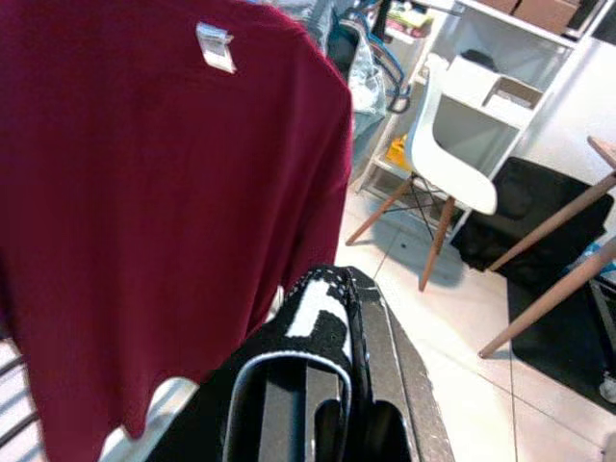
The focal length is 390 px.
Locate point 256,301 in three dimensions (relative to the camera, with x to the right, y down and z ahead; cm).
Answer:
(-7.9, 10.4, 57.0)

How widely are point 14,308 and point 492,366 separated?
1.290m

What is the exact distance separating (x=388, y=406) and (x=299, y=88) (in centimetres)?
39.0

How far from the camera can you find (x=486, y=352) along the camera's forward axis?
1.268 m

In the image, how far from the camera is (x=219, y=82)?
394mm

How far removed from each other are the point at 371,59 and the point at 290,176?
333 mm

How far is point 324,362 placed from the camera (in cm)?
6.5

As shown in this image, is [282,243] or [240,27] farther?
[282,243]

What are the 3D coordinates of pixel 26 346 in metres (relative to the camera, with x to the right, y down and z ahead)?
(-0.328, 0.135, 0.451)

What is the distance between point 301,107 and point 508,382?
47.40 inches

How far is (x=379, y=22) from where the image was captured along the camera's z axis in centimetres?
77.5

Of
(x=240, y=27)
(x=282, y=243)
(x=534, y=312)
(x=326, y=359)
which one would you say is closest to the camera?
(x=326, y=359)

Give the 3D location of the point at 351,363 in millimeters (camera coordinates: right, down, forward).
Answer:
(7, 23, 69)

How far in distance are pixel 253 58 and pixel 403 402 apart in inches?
15.15

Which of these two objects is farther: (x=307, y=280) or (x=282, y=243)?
(x=282, y=243)

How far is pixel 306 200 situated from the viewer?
1.619 feet

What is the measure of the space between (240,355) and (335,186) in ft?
1.366

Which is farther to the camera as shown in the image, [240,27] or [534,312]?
[534,312]

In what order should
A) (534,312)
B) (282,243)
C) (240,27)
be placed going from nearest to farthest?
(240,27), (282,243), (534,312)

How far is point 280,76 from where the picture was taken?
399 millimetres

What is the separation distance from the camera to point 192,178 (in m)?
0.450

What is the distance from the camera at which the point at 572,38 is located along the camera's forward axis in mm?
1411

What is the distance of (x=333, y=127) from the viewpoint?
442 millimetres
